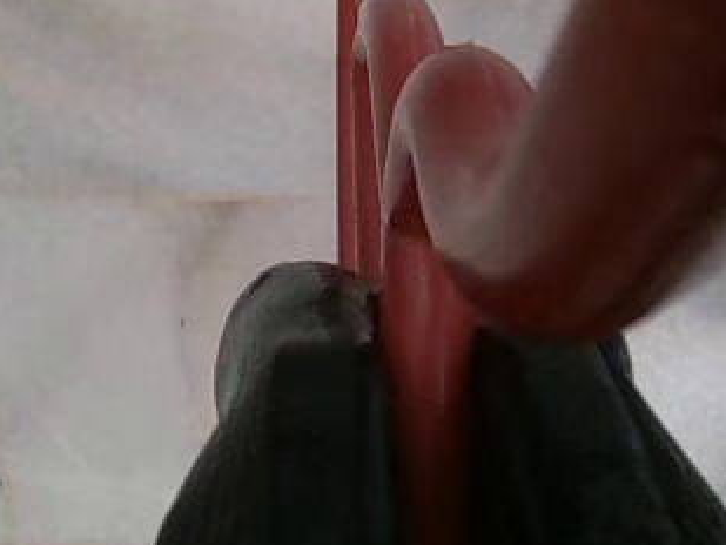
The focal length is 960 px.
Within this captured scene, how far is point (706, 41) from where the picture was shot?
74 mm

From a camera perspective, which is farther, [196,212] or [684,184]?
[196,212]

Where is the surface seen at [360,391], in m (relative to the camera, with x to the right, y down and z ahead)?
(0.000, 0.008, 0.069)

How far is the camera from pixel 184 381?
0.675 meters

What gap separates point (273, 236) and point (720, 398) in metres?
0.328

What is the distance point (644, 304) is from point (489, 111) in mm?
22

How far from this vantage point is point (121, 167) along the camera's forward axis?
65.0 cm

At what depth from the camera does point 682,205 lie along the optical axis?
82 millimetres

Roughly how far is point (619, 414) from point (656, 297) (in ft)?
0.056

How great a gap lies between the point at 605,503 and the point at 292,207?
1.961ft

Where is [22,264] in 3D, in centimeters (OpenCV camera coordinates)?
(-23.6, -0.6, 66.1)

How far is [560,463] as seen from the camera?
66mm

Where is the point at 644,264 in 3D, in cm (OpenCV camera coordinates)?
(2.4, -0.1, 8.4)

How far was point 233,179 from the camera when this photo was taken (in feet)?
2.138

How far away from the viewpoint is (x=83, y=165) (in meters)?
0.650

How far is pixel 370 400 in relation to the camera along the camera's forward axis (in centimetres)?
6.9

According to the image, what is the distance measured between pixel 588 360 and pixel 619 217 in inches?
0.52

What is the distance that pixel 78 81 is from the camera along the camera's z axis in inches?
25.24

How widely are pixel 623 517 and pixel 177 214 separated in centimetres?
61.2

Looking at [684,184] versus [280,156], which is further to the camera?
[280,156]

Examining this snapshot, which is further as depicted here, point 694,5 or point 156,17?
point 156,17
